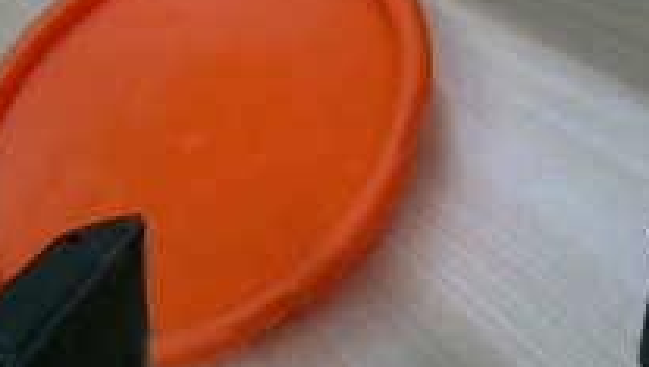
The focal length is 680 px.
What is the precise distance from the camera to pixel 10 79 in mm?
227

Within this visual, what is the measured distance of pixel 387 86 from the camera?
0.591 feet

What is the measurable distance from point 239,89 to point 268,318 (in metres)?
0.081

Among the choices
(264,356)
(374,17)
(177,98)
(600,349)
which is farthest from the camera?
(177,98)

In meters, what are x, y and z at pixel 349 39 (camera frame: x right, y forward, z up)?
(0.007, 0.194, 0.041)

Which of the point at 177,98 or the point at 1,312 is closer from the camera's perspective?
the point at 1,312

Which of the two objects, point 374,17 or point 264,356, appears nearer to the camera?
point 264,356

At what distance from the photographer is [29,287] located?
2.96 inches

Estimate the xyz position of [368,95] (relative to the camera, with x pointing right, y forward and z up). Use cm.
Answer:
(1.2, 18.4, 2.3)

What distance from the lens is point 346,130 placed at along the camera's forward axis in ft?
0.603

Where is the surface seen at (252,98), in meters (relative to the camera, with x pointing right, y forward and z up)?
(-0.021, 0.204, 0.025)

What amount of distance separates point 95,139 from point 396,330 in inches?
4.53

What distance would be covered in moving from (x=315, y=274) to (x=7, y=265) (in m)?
0.096

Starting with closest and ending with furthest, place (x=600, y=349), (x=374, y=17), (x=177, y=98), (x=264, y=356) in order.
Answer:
(x=600, y=349)
(x=264, y=356)
(x=374, y=17)
(x=177, y=98)

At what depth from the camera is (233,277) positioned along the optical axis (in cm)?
17.5

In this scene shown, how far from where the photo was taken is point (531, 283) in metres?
0.156

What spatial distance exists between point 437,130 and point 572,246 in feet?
0.159

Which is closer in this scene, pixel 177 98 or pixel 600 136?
pixel 600 136

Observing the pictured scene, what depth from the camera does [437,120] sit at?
0.187m

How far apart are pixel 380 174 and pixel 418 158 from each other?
3.0 centimetres

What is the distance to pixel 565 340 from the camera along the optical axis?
147mm

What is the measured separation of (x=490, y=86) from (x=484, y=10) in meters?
0.028

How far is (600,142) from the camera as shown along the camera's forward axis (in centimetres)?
16.8
